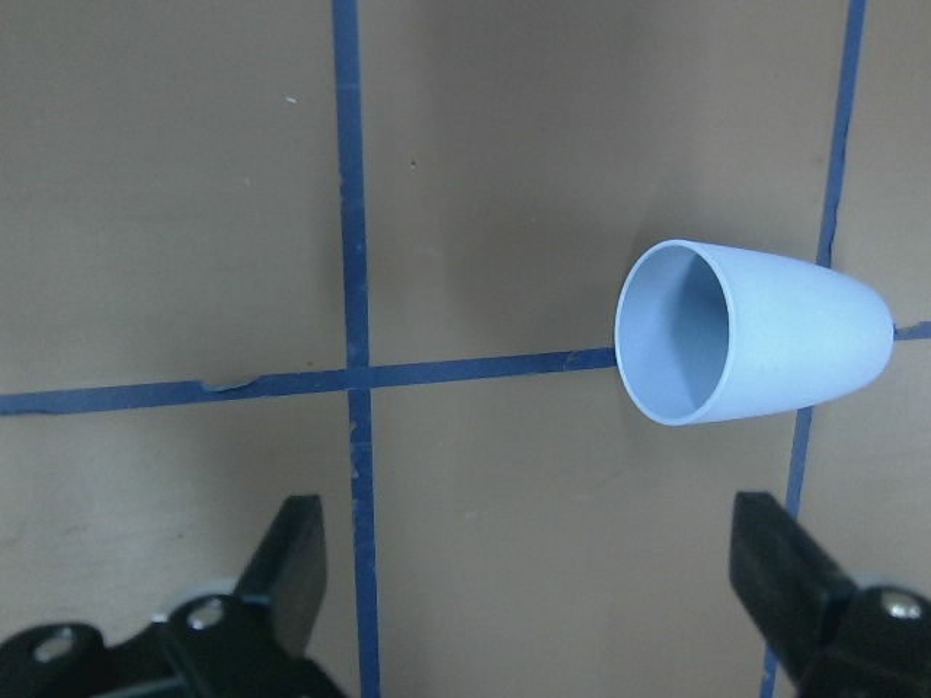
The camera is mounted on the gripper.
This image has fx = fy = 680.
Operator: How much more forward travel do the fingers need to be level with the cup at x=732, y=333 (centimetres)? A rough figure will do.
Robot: 10 centimetres forward.
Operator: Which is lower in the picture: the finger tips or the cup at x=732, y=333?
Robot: The finger tips.
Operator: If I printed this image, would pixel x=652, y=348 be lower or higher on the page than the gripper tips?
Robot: Higher.
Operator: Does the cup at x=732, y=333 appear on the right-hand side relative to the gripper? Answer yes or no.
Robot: Yes.
